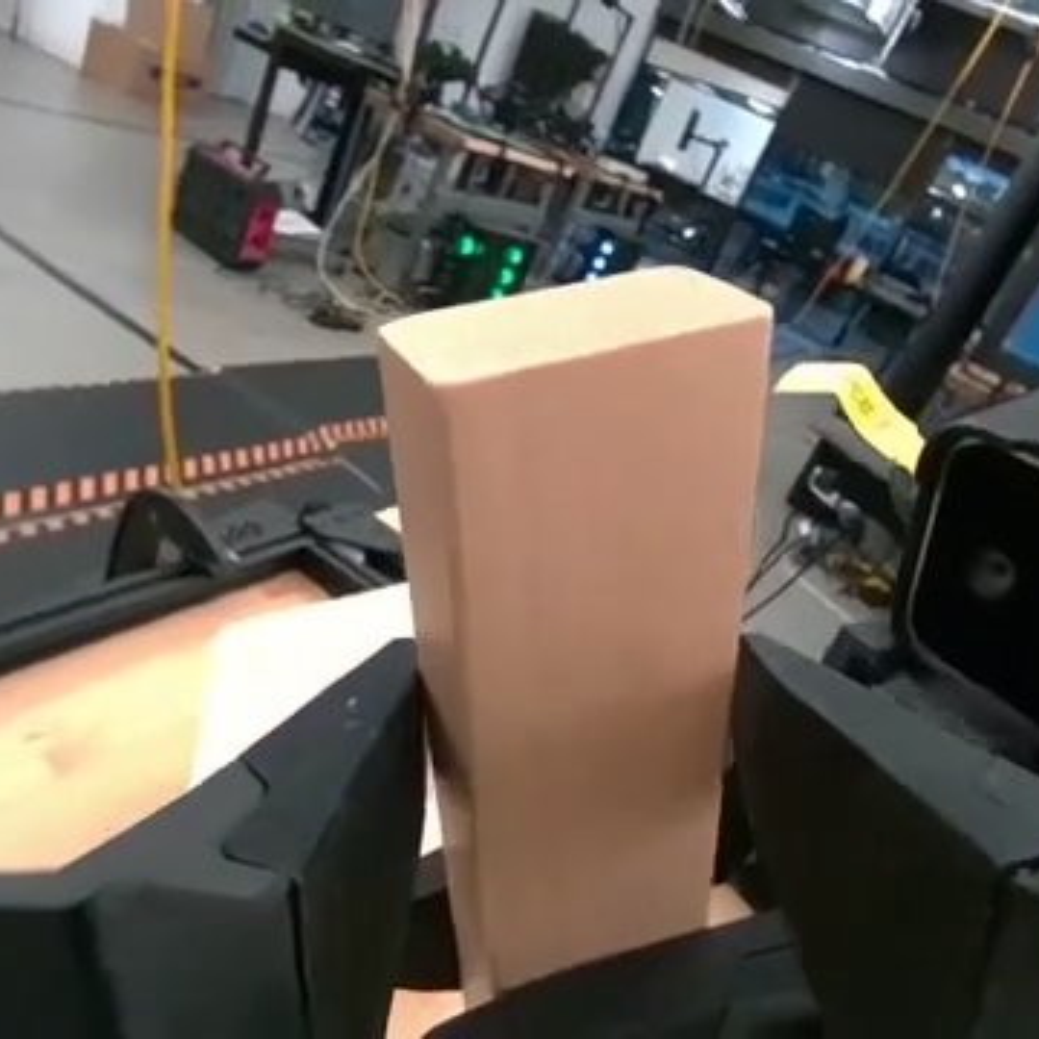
The long plain tan block measures 3.2 cm across.
